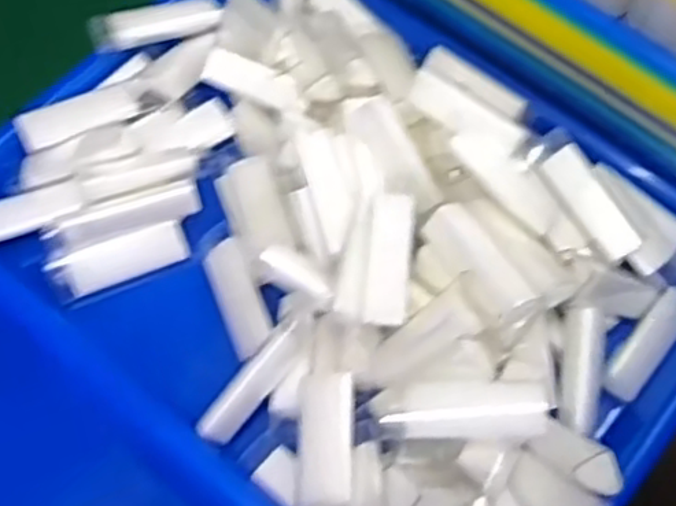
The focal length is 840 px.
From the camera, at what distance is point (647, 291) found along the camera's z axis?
0.39 meters

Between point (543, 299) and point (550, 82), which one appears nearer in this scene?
point (543, 299)

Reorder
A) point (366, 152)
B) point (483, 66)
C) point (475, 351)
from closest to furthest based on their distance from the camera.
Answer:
1. point (475, 351)
2. point (366, 152)
3. point (483, 66)

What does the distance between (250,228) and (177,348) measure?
0.07 meters

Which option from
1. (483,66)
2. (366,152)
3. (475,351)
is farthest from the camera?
(483,66)

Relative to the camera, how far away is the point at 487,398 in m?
0.33

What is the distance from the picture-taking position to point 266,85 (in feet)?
1.39

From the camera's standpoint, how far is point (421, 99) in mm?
377

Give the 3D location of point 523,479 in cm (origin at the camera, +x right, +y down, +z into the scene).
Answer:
(7.5, 9.3, 34.1)

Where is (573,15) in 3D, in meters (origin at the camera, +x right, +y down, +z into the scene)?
(0.106, -0.106, 0.383)

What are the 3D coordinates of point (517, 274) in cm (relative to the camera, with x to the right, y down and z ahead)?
(7.3, 0.9, 34.3)

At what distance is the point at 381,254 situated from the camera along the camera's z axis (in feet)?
1.16

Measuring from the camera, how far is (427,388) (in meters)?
0.33

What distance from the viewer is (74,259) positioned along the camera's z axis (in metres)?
0.40

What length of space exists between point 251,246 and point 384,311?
8.1cm

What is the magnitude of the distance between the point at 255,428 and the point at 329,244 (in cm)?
8.7

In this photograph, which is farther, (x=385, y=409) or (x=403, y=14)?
(x=403, y=14)

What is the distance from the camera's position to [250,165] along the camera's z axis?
0.41 metres

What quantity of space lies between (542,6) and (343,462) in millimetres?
223

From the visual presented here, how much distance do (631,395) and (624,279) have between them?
53mm

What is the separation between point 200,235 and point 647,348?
217 mm

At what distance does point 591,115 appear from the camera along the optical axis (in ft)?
1.35

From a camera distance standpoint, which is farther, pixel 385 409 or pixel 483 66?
pixel 483 66
